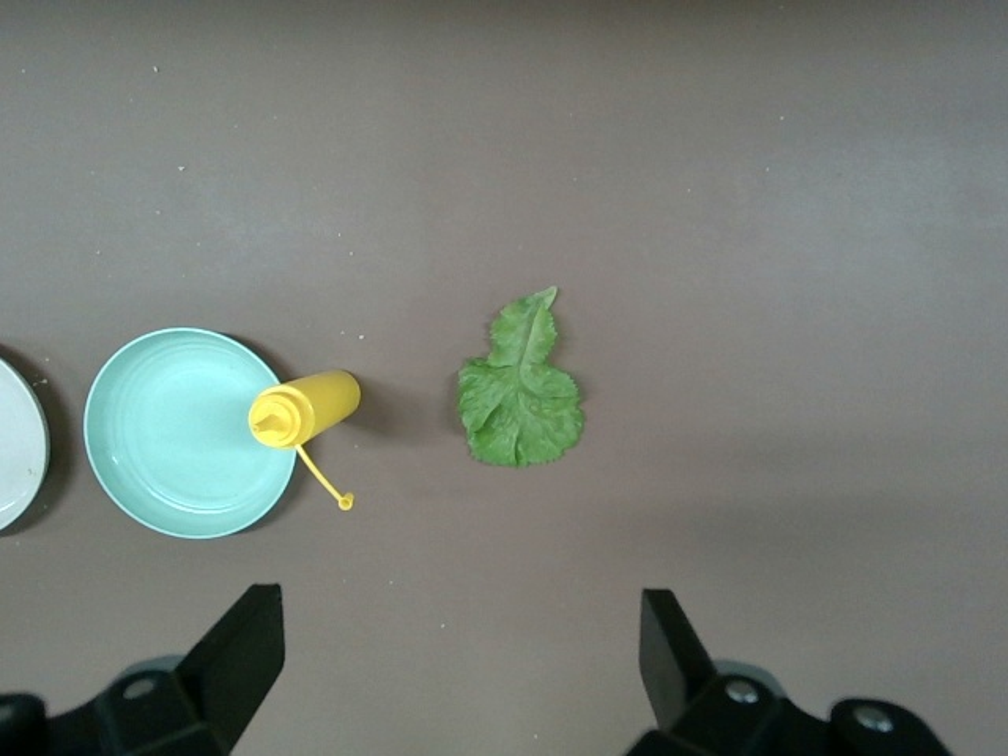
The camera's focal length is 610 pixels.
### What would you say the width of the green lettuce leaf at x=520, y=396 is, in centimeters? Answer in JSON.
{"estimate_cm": 10.0}

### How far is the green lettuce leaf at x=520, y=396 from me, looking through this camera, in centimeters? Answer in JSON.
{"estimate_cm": 56.3}

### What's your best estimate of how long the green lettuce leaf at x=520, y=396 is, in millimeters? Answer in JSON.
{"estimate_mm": 143}

